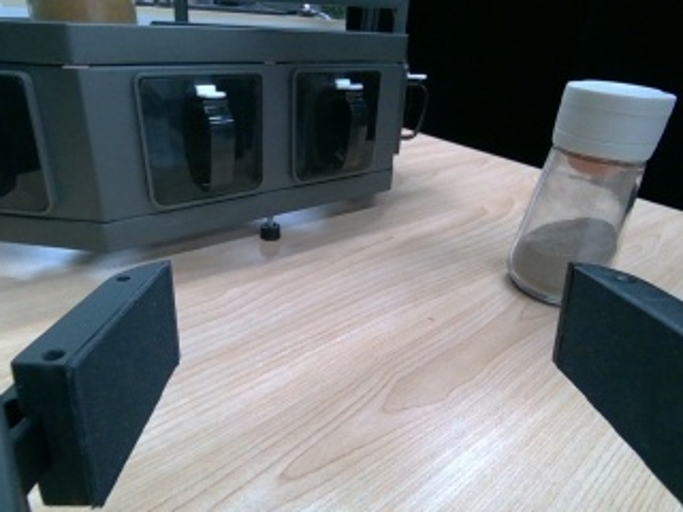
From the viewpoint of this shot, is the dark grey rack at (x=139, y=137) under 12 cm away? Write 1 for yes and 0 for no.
0

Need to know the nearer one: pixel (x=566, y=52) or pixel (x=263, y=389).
Pixel (x=263, y=389).

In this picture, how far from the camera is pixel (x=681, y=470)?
About 7.2 cm.

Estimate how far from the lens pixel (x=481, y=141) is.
About 133.5 cm.

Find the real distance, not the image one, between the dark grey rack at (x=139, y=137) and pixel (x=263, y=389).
About 15.9 cm.

